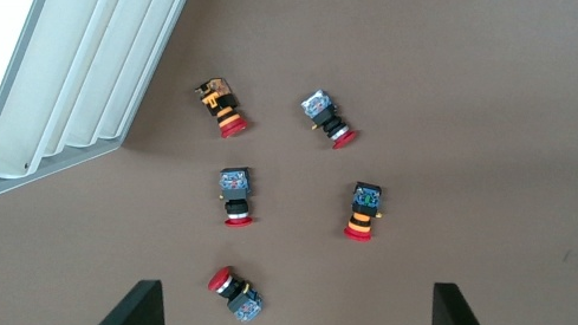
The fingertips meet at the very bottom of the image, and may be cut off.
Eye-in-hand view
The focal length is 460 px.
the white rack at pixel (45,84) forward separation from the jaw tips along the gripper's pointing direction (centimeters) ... 23.4
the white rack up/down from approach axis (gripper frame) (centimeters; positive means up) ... +8.7
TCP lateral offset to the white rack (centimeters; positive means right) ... -23.1
